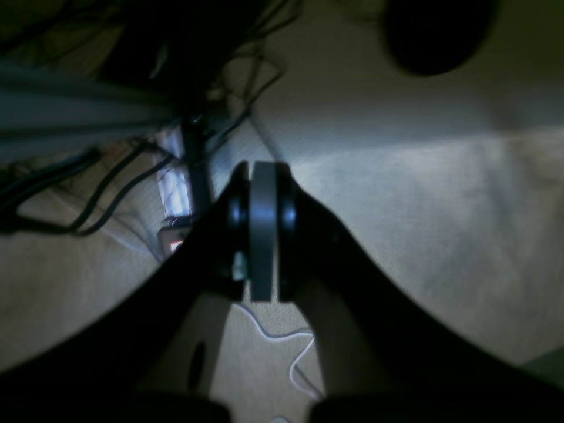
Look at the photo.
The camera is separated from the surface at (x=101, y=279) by 671 mm.
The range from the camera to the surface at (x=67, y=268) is 657 mm.
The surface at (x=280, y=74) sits 593 mm from the camera.
